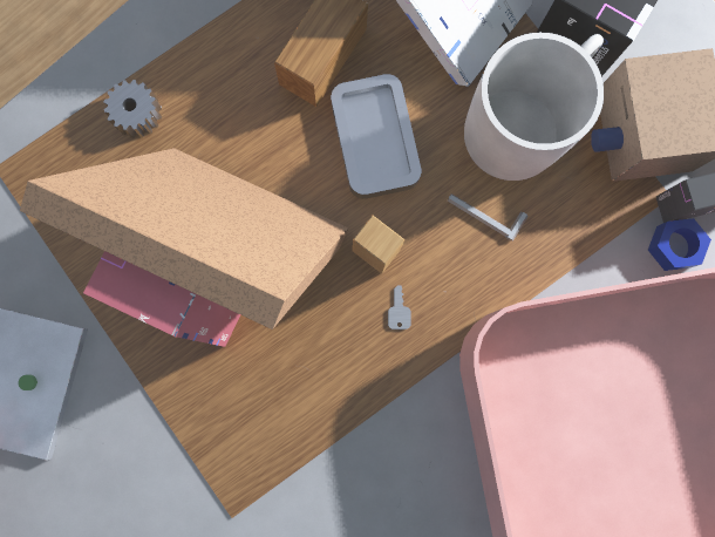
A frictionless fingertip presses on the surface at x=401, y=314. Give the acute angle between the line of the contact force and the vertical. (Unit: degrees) Around 0 degrees
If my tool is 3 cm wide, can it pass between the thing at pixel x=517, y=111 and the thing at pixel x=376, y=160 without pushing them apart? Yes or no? Yes
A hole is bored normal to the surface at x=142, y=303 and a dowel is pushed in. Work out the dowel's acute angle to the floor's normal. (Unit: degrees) Around 0 degrees
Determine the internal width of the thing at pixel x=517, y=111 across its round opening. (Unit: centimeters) Around 8 cm
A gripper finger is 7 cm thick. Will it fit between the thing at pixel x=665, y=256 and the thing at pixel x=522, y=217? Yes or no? Yes
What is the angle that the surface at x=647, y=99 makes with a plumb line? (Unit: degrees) Around 90 degrees
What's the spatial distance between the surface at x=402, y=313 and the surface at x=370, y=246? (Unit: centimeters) Around 8 cm
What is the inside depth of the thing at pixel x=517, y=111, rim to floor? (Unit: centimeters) Around 9 cm
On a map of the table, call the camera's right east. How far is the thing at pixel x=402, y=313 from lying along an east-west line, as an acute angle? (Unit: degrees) Around 90 degrees
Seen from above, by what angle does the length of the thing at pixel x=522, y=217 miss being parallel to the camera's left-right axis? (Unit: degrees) Around 32 degrees
